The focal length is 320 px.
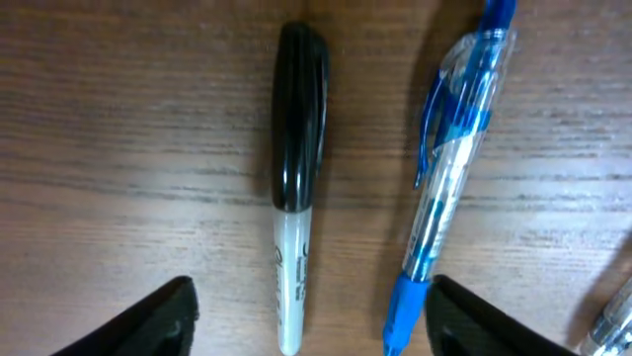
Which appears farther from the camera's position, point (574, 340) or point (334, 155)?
point (574, 340)

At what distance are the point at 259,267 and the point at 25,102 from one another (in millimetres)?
94

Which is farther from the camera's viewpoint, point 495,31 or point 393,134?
point 393,134

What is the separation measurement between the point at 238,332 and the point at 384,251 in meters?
0.09

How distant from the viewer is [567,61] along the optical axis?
7.9 centimetres

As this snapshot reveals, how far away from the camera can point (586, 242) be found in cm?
10.7

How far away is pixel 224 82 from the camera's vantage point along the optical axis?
90 millimetres

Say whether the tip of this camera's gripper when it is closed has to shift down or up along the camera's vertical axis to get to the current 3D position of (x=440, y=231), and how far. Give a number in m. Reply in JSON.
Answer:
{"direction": "up", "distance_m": 0.018}

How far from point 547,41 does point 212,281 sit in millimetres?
138

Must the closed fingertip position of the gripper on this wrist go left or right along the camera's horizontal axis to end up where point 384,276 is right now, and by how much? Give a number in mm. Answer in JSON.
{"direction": "right", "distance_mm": 27}

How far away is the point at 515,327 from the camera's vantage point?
62mm

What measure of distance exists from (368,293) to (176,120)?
9.6cm

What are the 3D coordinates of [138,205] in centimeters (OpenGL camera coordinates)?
(-6.5, -1.0, -11.6)

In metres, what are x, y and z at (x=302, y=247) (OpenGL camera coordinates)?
(-0.005, -0.023, -0.105)

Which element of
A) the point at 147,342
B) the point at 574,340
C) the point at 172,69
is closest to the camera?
the point at 147,342

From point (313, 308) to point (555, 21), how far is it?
0.411ft

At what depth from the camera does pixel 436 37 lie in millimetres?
78

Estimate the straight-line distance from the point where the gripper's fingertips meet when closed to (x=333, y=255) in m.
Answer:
0.03

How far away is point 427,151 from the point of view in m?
0.09

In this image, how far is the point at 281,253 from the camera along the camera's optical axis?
107 millimetres

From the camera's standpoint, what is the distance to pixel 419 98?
0.09 meters

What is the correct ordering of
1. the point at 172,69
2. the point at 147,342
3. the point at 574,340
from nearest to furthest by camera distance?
the point at 147,342
the point at 172,69
the point at 574,340

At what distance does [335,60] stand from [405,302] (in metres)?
0.09

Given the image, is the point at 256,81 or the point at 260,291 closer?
the point at 256,81

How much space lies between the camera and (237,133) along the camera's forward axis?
98mm

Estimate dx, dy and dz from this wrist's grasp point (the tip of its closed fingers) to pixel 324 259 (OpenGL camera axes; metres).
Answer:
(0.004, 0.003, -0.026)

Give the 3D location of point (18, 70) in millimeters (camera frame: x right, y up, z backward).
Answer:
(-87, 32, -93)
